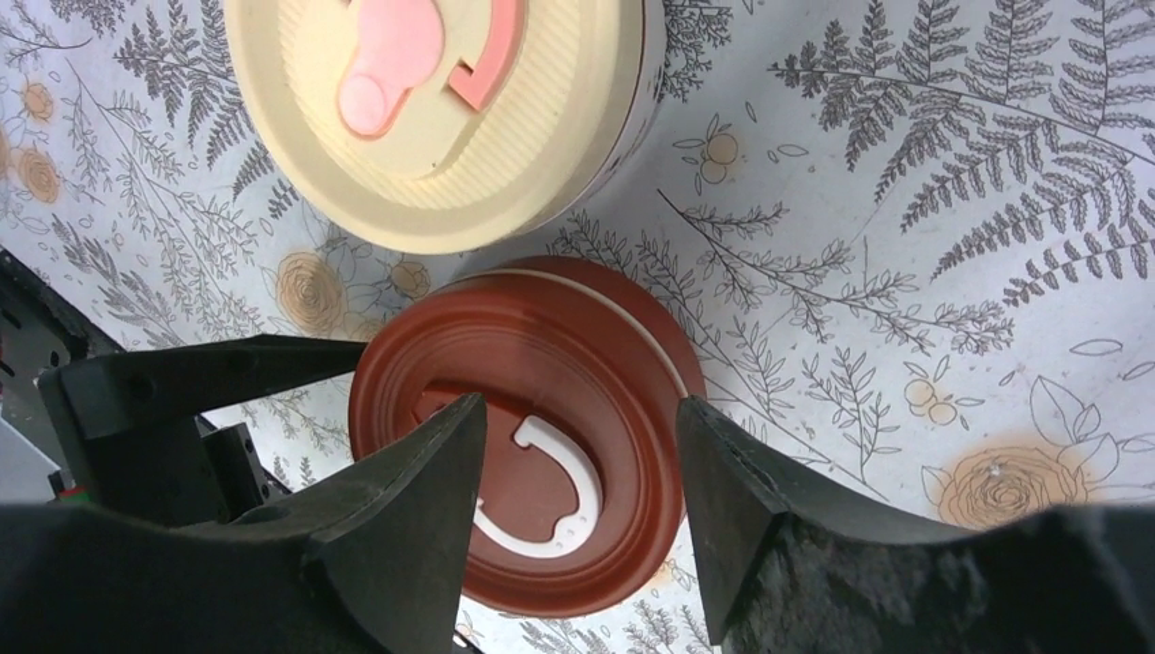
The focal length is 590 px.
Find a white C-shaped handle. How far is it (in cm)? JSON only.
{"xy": [540, 435], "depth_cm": 17.0}
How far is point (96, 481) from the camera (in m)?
0.152
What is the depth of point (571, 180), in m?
0.150
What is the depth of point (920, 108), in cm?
17.2
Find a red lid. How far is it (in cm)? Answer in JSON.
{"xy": [571, 350], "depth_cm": 16.4}
